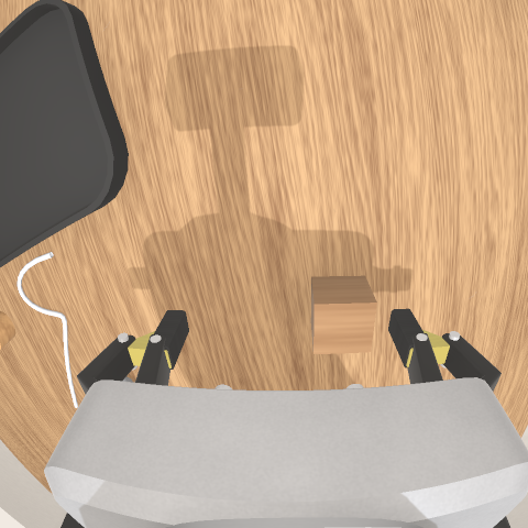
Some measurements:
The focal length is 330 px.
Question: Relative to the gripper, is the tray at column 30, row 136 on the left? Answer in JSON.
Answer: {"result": true}

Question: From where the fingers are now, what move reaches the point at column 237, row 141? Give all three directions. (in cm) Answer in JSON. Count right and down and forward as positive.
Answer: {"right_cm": -2.5, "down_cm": -7.6, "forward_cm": 4.7}

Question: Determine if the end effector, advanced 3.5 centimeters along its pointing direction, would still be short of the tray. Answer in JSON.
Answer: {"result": true}

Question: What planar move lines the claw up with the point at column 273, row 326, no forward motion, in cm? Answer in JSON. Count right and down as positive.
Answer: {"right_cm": -1.0, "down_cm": 3.3}

